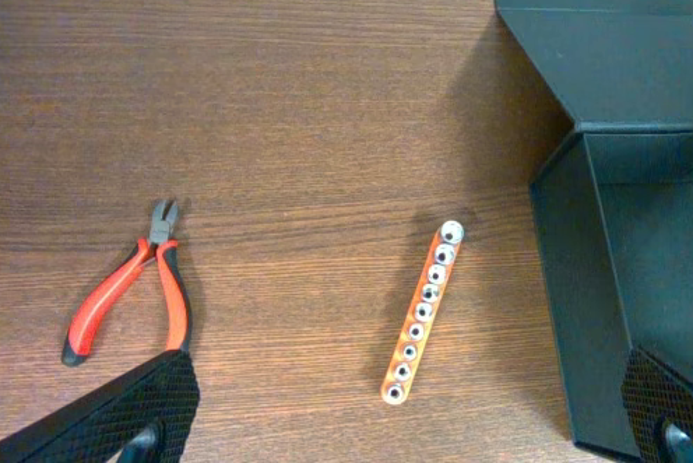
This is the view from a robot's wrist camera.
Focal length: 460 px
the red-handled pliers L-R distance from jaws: 16.3 centimeters to the left
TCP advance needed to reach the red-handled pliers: 17.6 centimeters
